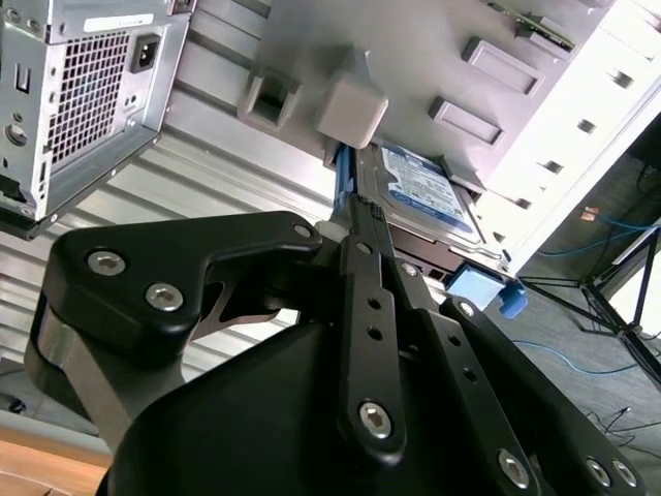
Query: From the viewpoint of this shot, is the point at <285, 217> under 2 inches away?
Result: no
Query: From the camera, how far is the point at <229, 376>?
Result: 2.7 inches
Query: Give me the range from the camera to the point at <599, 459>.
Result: 3.2 inches
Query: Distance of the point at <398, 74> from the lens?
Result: 12.3 inches
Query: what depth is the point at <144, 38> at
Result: 10.5 inches
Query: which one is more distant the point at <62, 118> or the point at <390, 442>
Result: the point at <62, 118>
